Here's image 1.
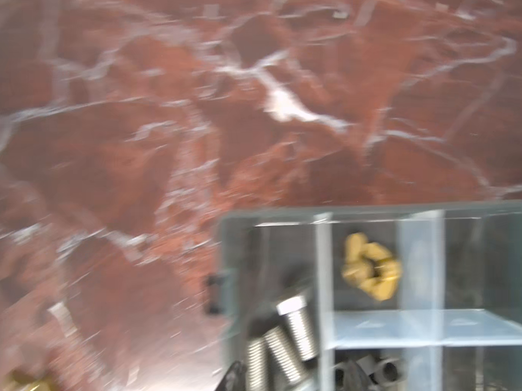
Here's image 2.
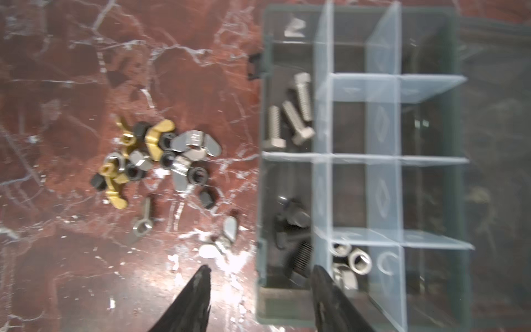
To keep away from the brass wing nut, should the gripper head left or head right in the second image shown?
right
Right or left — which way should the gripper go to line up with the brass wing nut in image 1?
right
